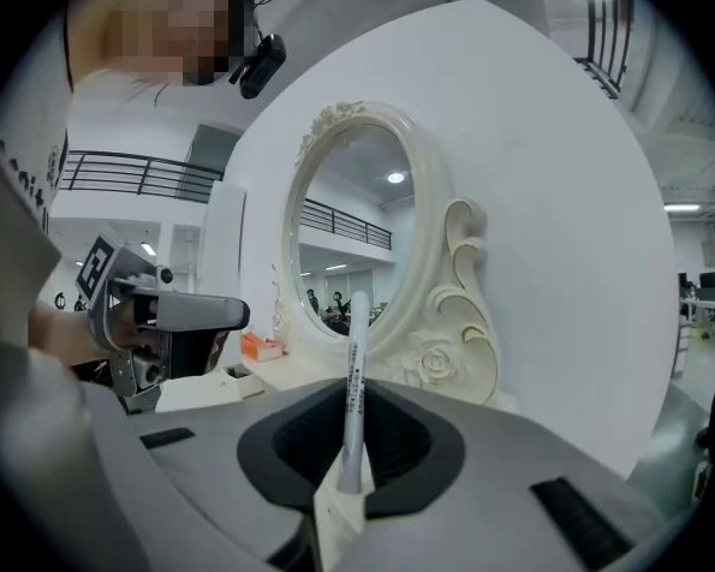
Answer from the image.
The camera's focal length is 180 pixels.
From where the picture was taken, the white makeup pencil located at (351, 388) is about nine centimetres away.
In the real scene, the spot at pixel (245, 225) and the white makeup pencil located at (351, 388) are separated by one hundred thirty-one centimetres, point to point.
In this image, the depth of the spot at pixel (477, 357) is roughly twenty centimetres.
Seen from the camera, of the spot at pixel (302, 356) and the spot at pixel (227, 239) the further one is the spot at pixel (227, 239).
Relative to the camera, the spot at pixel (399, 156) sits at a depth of thirty-two centimetres.
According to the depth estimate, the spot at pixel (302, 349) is fifty centimetres from the camera.
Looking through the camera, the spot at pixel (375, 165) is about thirty-seven centimetres away.
